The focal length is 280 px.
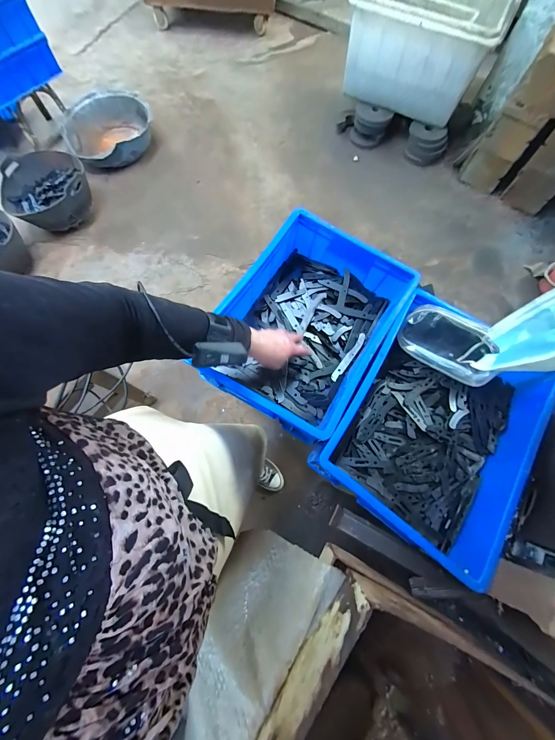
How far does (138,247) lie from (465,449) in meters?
1.68

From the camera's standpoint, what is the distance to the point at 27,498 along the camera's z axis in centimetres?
13.8

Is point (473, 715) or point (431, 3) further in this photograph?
point (431, 3)

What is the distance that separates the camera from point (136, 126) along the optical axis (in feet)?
5.47

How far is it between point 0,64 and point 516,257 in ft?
8.78

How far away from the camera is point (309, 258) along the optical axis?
698 mm

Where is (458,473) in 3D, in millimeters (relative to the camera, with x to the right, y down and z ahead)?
(335, 192, 523)

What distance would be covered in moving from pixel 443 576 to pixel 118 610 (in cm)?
50.8

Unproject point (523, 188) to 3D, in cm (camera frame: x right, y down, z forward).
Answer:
(128.0, -94.4, 146.9)

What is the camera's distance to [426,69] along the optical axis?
1417 mm

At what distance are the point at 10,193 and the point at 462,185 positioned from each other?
2420 mm

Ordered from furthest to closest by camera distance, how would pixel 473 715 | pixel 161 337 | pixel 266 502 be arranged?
pixel 266 502
pixel 473 715
pixel 161 337

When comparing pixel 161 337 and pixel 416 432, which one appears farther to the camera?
pixel 416 432

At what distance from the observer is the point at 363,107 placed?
1.64 meters

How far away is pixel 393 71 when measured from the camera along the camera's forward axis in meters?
1.46

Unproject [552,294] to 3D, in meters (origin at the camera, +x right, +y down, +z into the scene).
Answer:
(0.305, -0.083, 0.312)

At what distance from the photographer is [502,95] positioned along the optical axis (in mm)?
1556

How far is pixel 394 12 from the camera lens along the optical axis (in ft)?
4.40

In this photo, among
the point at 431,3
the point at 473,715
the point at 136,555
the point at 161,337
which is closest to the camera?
the point at 136,555

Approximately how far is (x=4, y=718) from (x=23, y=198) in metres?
2.00

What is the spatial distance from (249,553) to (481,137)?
212.5 centimetres

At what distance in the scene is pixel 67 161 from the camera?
1.42m

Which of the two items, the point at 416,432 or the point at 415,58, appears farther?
the point at 415,58
